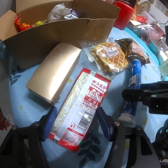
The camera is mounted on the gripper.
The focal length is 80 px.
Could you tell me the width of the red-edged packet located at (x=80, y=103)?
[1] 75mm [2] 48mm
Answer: 2
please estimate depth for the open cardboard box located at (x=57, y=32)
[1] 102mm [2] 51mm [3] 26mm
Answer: 1
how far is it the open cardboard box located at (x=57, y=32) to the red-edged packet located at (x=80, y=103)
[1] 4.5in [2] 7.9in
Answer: 1
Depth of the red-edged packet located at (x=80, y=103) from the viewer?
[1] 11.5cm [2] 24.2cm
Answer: 1
